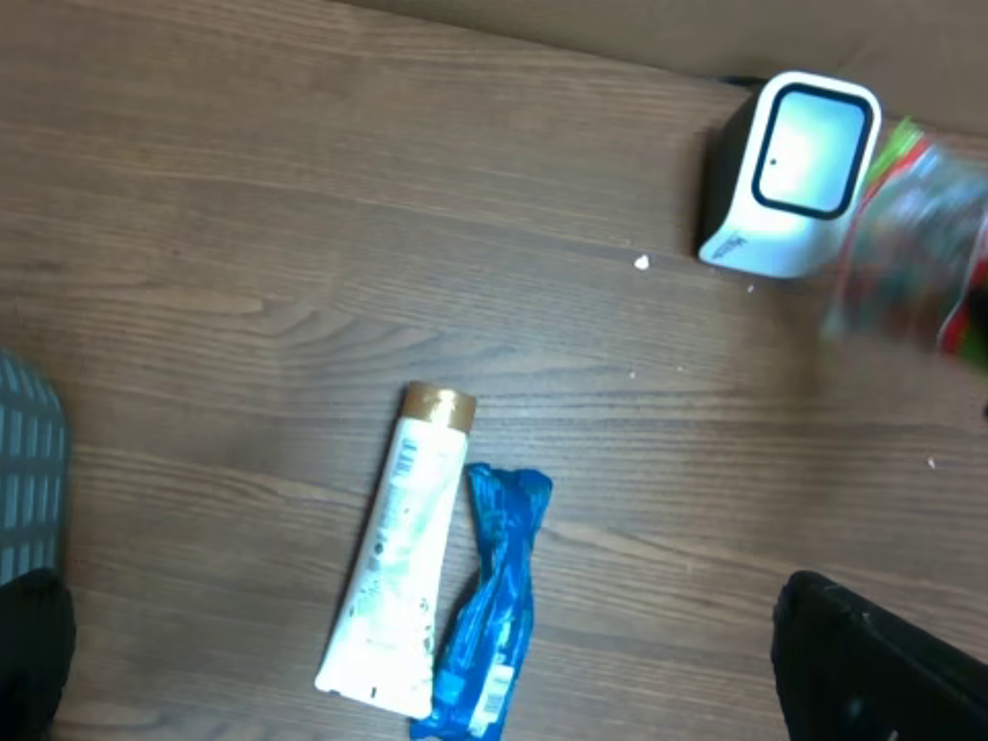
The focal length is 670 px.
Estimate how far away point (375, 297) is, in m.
0.495
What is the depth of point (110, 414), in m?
0.466
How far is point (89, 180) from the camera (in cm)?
49.3
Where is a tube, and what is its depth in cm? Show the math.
Location: (375, 669)
Opposite edges: (370, 703), (463, 395)
Size in the image = sqrt((463 - 370)**2 + (703 - 395)**2) = 322 px
True size ~ 21.0 cm
Depth = focal length * true size / size in the image = 670 * 21.0 / 322 = 43.7 cm
